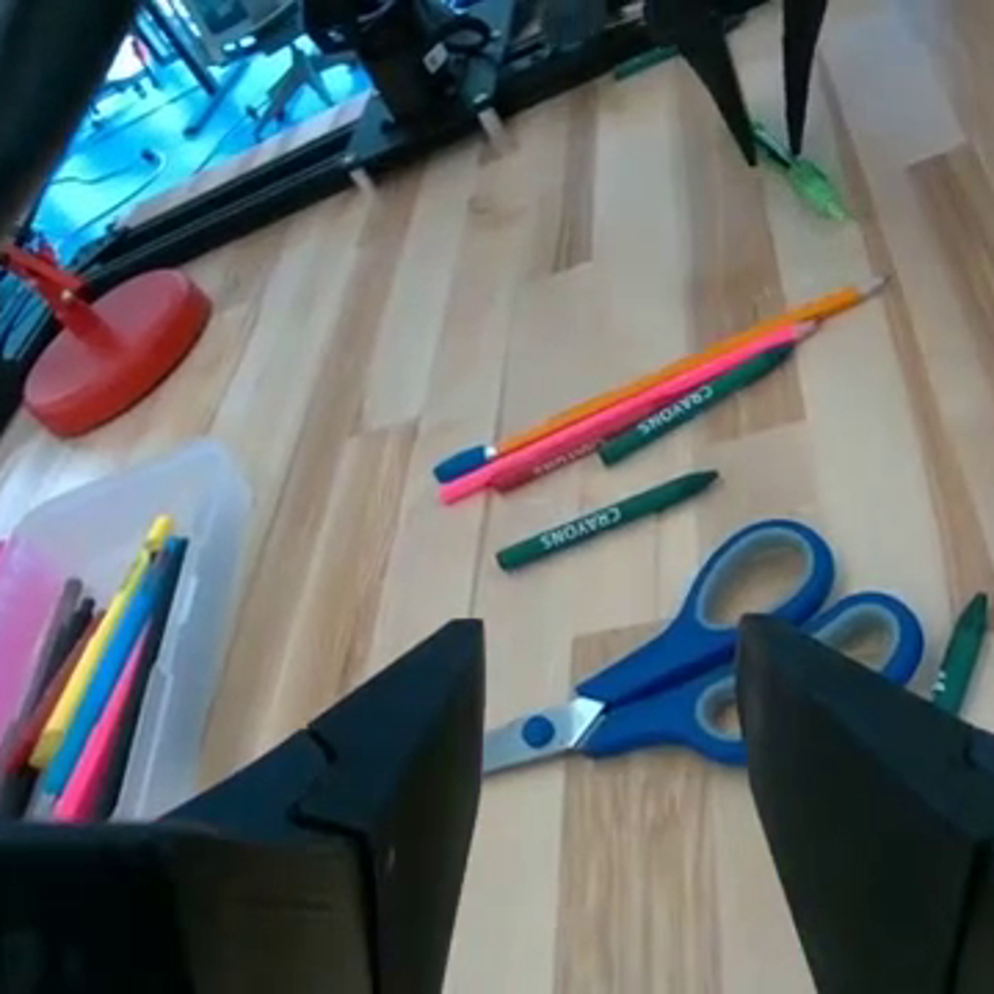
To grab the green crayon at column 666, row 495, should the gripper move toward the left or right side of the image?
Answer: right
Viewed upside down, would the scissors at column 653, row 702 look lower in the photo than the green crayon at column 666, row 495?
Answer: no
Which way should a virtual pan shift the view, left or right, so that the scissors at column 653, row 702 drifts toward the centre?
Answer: right
